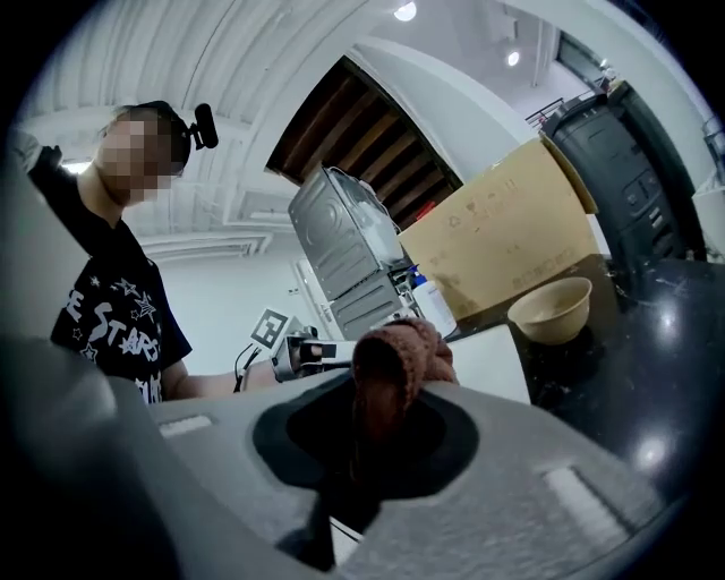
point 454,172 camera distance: 6 ft
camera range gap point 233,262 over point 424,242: 5 ft
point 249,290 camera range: 7 ft
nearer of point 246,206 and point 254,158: Point 254,158
